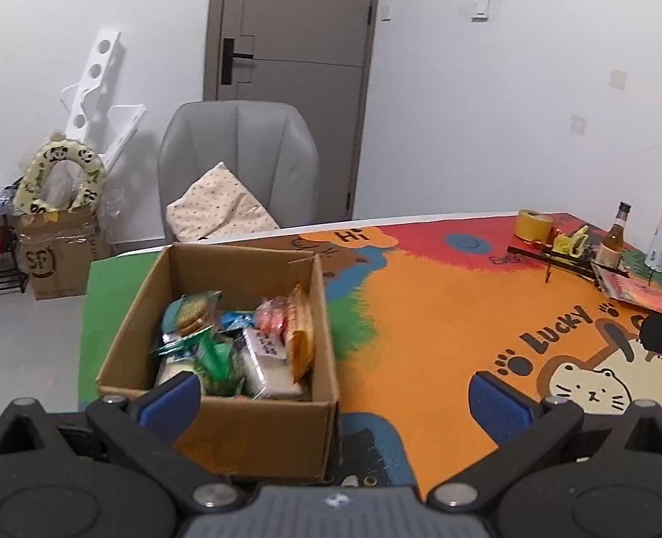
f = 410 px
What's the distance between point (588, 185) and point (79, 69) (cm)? Roughly 207.2 cm.
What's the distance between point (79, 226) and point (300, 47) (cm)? Roughly 135.7 cm.
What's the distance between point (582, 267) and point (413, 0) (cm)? Roughly 156.9 cm.
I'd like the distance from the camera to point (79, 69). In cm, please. 146.9 cm, roughly.
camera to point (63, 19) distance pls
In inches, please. Roughly 51.9 in from the viewpoint.
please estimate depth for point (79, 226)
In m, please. 1.511 m or so.
